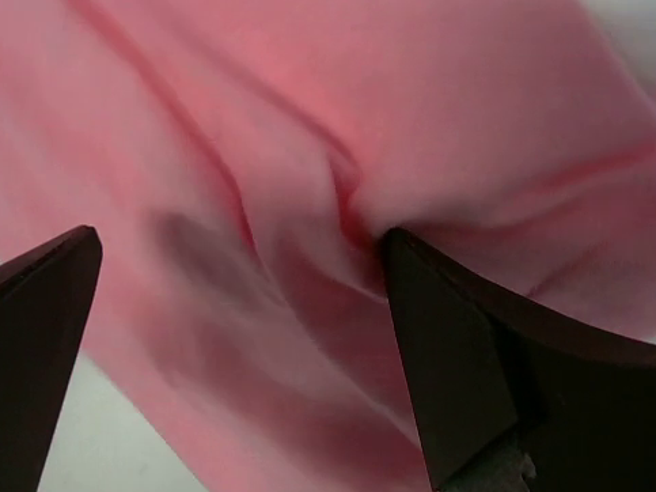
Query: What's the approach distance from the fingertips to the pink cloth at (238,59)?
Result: Estimated 3.3 cm.
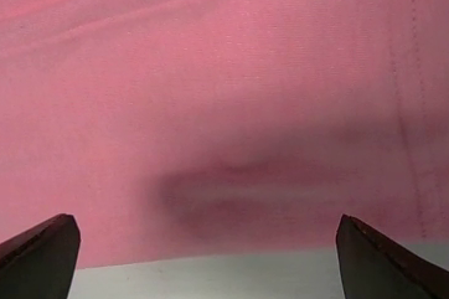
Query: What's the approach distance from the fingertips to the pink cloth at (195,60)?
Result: Estimated 5.7 cm.
